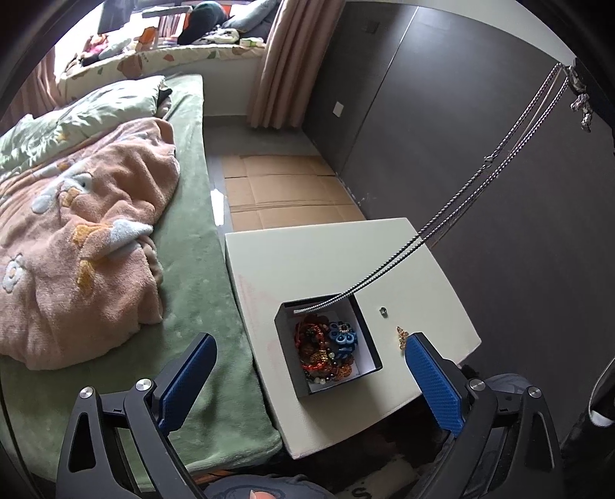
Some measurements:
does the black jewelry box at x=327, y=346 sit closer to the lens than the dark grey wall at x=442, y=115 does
yes
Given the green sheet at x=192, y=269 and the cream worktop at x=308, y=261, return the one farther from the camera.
the cream worktop
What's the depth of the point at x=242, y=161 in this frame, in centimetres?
126.4 centimetres
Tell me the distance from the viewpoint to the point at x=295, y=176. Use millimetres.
1303 millimetres
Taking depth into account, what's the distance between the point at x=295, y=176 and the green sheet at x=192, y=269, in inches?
43.6 inches
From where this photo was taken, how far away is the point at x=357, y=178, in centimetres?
124.6 centimetres
